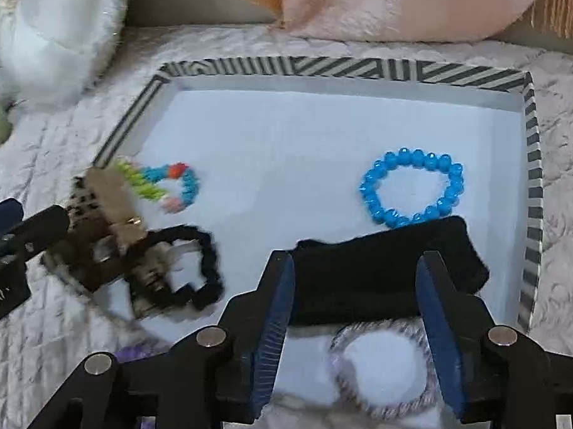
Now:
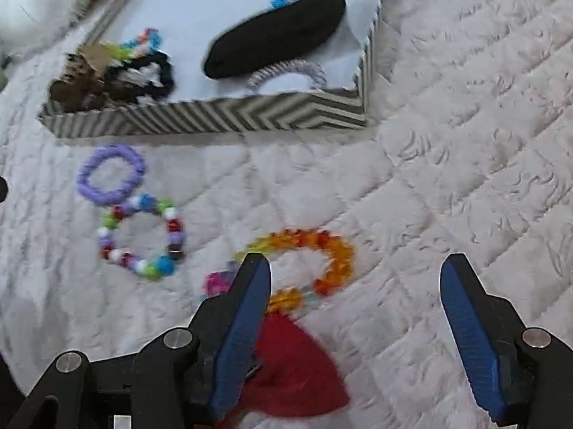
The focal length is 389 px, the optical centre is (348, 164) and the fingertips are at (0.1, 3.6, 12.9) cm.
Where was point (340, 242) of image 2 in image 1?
out of view
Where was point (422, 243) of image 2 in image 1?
out of view
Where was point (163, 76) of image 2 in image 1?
[206, 268]
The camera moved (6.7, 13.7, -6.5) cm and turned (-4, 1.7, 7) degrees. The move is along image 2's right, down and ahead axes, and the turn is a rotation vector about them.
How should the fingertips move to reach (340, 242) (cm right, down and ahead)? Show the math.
In image 1: out of view, so can't triangulate
Depth by eye ≈ 18.9 cm
Right of the camera = (x - centre x) × depth / focal length = (340 - 348) × 18.9 / 389 = -0.4 cm
Down from the camera = (y - centre y) × depth / focal length = (242 - 164) × 18.9 / 389 = 3.8 cm
Offset = (right, down, depth) - fingertips = (-0.4, 3.8, 18.9) - (0.1, 3.6, 12.9) = (-0.5, 0.2, 6.0) cm
Would the fingertips close on that exact spot? no
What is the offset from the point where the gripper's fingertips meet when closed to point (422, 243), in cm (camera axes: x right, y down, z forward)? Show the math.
In image 1: out of view, so can't triangulate
Depth by eye ≈ 18.1 cm
Right of the camera = (x - centre x) × depth / focal length = (422 - 348) × 18.1 / 389 = 3.4 cm
Down from the camera = (y - centre y) × depth / focal length = (243 - 164) × 18.1 / 389 = 3.7 cm
Offset = (right, down, depth) - fingertips = (3.4, 3.7, 18.1) - (0.1, 3.6, 12.9) = (3.3, 0.1, 5.2) cm
Would the fingertips close on that exact spot? no
